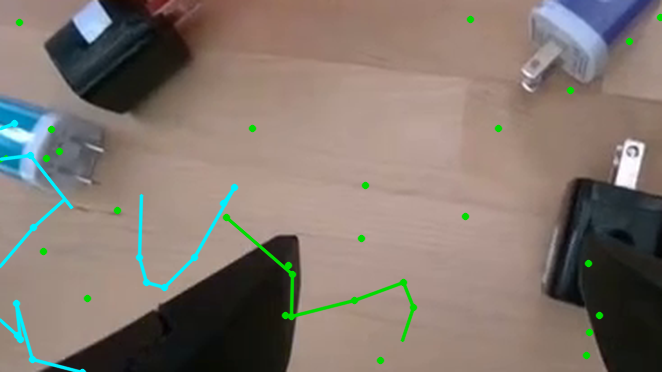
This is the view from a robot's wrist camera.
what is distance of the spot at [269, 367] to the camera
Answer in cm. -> 9.0
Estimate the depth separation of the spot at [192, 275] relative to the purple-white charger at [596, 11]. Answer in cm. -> 5.6
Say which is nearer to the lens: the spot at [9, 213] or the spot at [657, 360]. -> spot at [657, 360]
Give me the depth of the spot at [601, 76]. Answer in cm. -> 20.1
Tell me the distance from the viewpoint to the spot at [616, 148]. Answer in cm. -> 19.7
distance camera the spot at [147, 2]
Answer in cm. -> 23.3
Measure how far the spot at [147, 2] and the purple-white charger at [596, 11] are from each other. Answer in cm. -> 16.6
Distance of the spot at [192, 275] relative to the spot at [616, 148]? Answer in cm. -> 16.5
